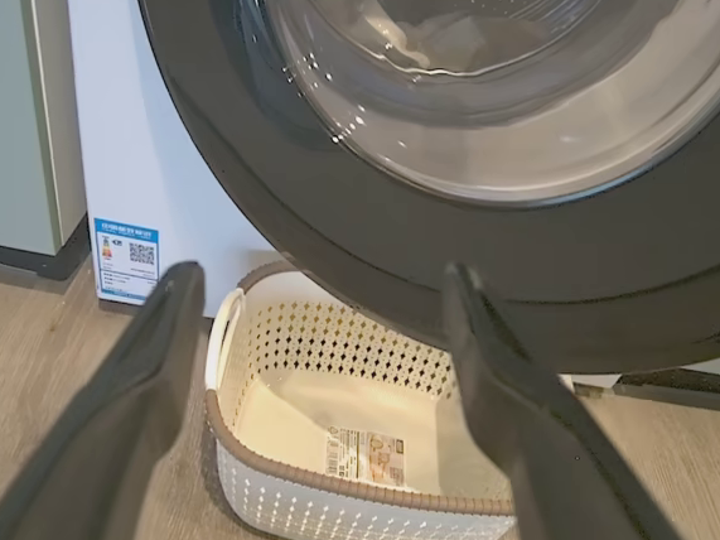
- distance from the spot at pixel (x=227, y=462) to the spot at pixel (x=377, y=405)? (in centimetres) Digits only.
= 23.7
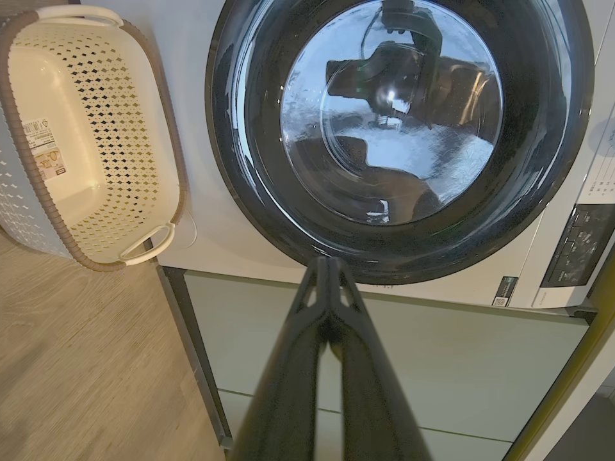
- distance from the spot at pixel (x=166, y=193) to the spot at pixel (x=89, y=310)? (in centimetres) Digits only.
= 24.8
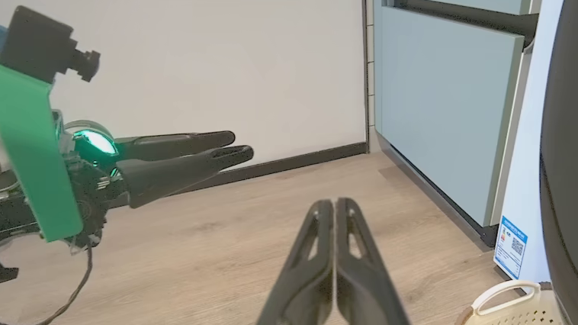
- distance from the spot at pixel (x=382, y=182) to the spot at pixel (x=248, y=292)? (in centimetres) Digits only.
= 54.0
